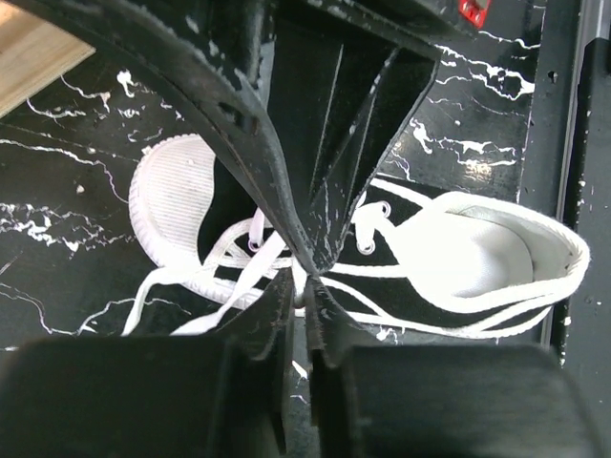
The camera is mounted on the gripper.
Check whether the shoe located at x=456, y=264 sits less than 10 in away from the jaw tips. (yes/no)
Yes.
